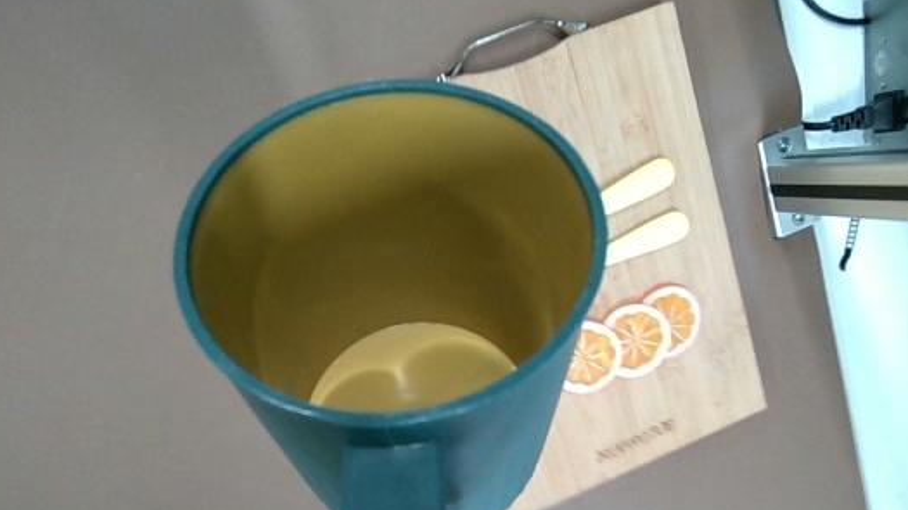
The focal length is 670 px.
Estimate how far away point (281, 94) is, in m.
0.44
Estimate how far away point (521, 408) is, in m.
0.12
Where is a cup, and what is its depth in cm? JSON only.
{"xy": [393, 248], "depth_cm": 17.6}
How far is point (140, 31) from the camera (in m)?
0.41
